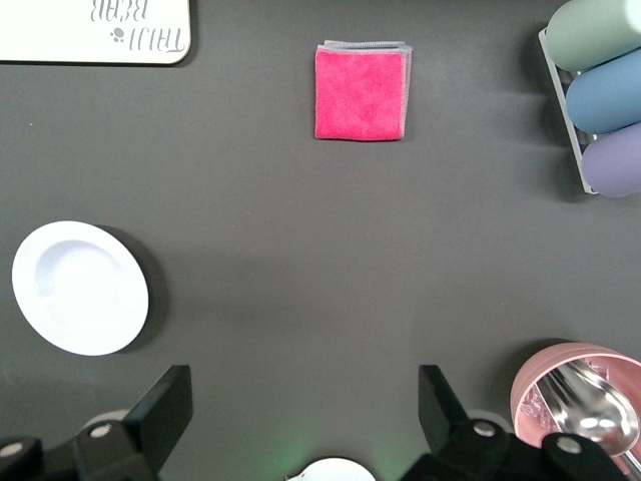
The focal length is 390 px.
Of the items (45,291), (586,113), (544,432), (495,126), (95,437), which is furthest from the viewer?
(45,291)

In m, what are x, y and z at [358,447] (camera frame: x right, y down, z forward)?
(0.057, 0.341, 0.639)

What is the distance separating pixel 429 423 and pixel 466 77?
488mm

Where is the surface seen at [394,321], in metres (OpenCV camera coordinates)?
(0.107, 0.120, 0.589)

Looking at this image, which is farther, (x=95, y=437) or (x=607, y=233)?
(x=607, y=233)

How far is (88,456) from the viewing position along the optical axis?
0.10 meters

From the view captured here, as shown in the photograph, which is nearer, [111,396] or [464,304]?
[464,304]

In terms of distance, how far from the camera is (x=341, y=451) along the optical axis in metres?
0.64

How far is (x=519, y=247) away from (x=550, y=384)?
0.20m

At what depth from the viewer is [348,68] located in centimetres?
50.0

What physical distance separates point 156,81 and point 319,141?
0.25m

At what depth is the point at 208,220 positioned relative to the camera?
58.1 cm

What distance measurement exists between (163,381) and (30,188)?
0.63 m

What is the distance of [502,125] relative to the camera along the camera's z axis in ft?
1.69

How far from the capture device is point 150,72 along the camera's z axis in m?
0.54

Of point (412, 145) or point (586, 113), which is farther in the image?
point (412, 145)

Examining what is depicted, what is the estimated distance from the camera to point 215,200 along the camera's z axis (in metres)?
0.57

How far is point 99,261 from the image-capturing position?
0.60 meters

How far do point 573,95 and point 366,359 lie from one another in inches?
17.59

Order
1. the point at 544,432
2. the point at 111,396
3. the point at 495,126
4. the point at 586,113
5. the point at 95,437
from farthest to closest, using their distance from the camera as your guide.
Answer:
1. the point at 111,396
2. the point at 544,432
3. the point at 495,126
4. the point at 586,113
5. the point at 95,437

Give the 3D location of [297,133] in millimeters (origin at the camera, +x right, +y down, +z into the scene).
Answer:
(-36, -151, 540)

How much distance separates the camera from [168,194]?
578mm

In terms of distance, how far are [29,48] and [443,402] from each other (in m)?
0.70
